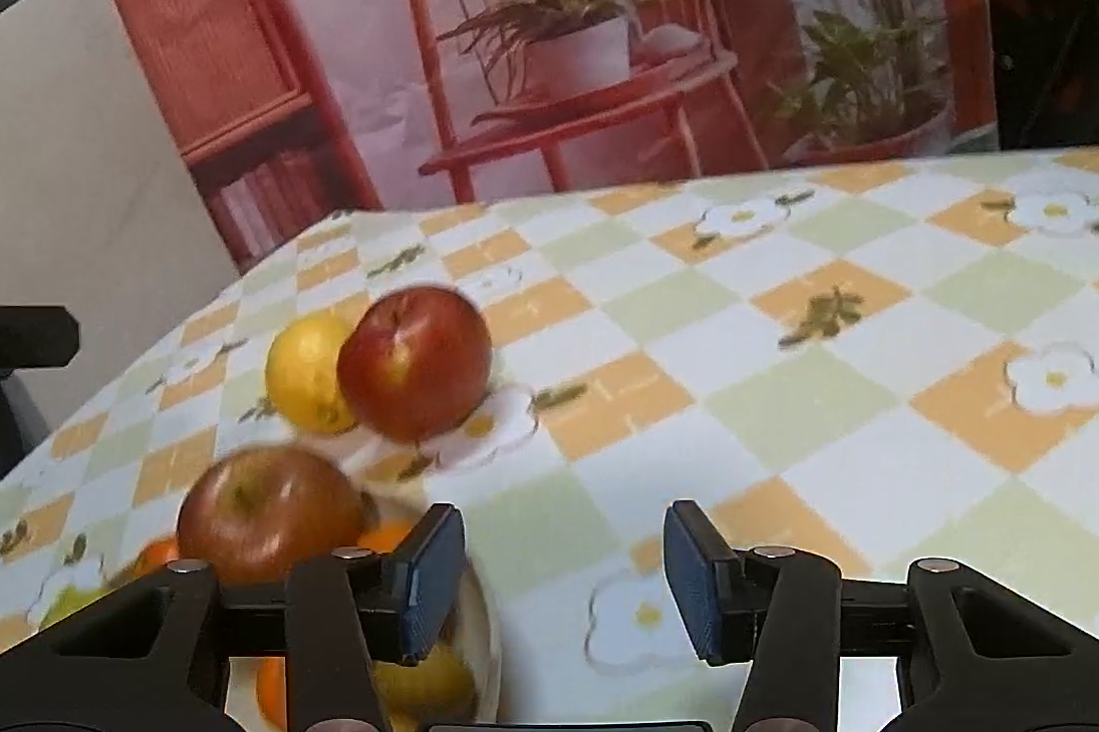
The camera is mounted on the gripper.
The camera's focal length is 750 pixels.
Query: width of the apple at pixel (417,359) more than 3 centimetres?
Result: Yes
Query: Tell me the move, in the camera's own directions (left/right, up/down, forward/back), that brings the lemon at pixel (299,372) to where the apple at pixel (417,359) is.
Result: Right 6.3 centimetres, up 0.7 centimetres, back 3.6 centimetres
